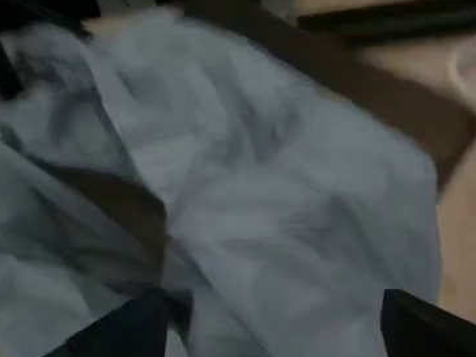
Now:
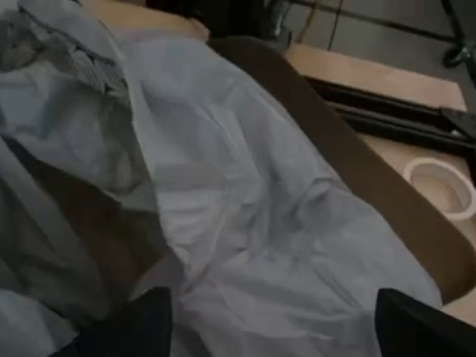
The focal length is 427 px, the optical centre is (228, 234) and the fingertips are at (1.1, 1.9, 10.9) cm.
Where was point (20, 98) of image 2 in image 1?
[30, 122]
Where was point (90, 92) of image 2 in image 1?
[84, 96]
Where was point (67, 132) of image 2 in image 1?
[75, 136]
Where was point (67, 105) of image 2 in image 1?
[69, 114]
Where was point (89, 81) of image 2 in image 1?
[77, 88]
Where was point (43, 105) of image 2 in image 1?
[48, 121]
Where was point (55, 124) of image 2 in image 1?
[63, 133]
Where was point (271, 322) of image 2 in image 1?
[246, 226]
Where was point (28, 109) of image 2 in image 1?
[37, 128]
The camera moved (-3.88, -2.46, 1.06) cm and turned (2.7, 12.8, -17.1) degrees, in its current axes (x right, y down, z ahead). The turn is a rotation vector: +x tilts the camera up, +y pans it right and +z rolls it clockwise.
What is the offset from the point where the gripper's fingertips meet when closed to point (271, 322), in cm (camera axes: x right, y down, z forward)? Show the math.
Same point in image 1: (246, 226)
Lens distortion: small
With the camera's turn undone = (246, 226) rotated by (-2.7, -12.8, 17.1) degrees = (150, 237)
Disparity in x = 150 − 271 = -121 px
Pixels from centre = 150 − 228 = -78 px
Depth = (focal length × move right − pixels from centre × move ahead) ÷ disparity = (427 × (-3.88) − (-78) × 1.06) ÷ (-121) = (-1656.76 − (-82.68)) ÷ (-121) = -1574.08 ÷ (-121) = 13.0 cm
Right of the camera = (x − centre x) × depth ÷ focal length = (271 − 228) × 13.0 ÷ 427 = 1.3 cm
Down from the camera = (y − centre y) × depth ÷ focal length = (322 − 234) × 13.0 ÷ 427 = 2.7 cm
Offset = (right, down, depth) − fingertips = (1.3, 2.7, 13.0) − (1.1, 1.9, 10.9) = (0.2, 0.8, 2.1) cm
Would the fingertips close on that exact spot? no
